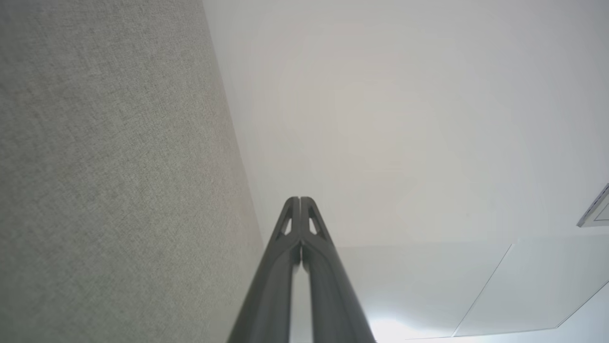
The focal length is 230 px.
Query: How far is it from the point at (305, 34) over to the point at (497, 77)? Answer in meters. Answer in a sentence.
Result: The point at (497, 77) lies at a distance from the point at (305, 34) of about 0.389 m.
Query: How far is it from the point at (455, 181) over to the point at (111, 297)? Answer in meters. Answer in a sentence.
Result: The point at (111, 297) lies at a distance from the point at (455, 181) of about 0.697 m.
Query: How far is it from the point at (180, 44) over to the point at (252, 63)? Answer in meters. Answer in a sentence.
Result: The point at (252, 63) lies at a distance from the point at (180, 44) of about 0.280 m.
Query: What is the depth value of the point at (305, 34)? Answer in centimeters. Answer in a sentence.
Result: The point at (305, 34) appears at a camera distance of 46.8 cm.
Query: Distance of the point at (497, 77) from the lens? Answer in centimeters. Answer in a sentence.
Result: The point at (497, 77) has a depth from the camera of 44.4 cm.
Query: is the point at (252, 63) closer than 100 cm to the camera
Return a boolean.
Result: true
